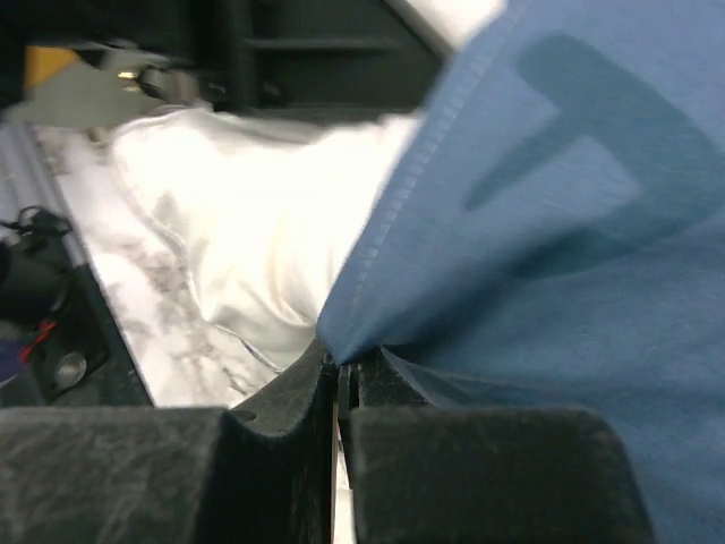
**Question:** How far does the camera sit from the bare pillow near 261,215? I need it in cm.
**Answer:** approximately 13.7 cm

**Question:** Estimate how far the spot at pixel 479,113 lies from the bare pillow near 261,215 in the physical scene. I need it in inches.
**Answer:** approximately 2.8 in

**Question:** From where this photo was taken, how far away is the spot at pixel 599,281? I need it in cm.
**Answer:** approximately 10.2 cm

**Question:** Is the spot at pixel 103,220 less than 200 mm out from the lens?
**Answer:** nope

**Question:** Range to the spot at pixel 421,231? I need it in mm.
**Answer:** approximately 98 mm

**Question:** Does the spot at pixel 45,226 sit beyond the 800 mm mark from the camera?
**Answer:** nope

